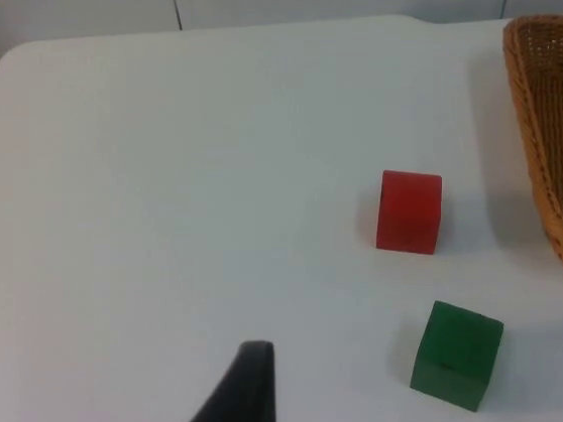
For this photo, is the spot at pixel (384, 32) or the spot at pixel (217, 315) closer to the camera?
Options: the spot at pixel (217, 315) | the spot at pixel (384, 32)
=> the spot at pixel (217, 315)
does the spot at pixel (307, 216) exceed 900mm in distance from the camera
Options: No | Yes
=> No
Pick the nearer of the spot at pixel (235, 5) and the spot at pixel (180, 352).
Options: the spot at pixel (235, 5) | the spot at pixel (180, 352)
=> the spot at pixel (180, 352)
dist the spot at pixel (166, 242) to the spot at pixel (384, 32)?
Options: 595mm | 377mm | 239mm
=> 377mm
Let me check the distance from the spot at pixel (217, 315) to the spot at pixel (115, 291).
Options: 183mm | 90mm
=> 90mm
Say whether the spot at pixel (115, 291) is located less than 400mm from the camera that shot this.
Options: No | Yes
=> No
